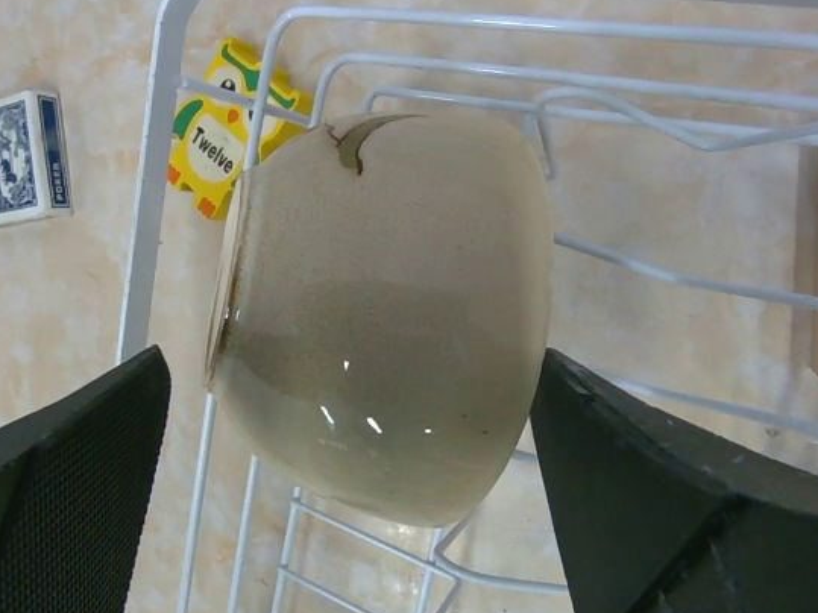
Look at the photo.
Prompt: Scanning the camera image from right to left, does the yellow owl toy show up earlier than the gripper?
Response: no

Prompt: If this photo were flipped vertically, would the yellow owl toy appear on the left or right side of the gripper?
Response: left

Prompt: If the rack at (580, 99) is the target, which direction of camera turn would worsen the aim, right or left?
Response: left

